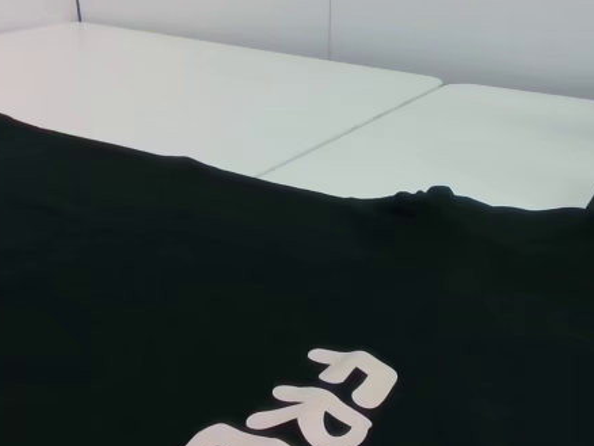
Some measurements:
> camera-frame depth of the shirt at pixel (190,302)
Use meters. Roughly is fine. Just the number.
0.44
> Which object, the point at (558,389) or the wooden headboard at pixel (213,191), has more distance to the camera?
Not found
